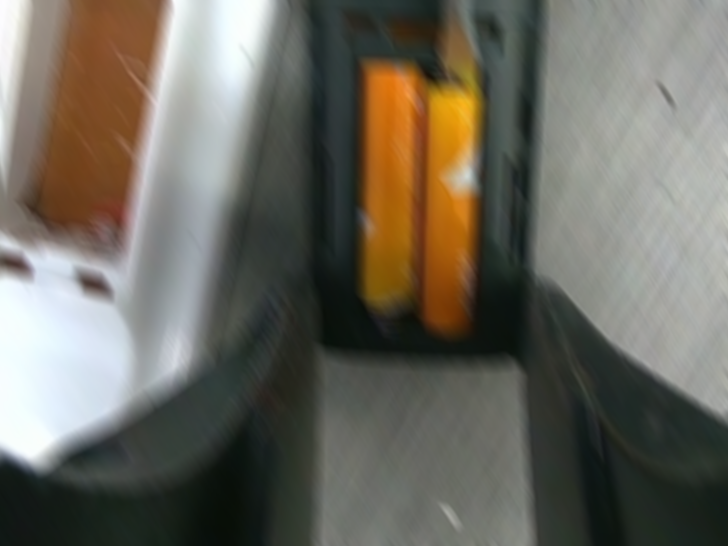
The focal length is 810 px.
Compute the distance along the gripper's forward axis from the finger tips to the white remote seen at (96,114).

approx. 0.7 inches

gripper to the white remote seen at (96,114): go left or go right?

left

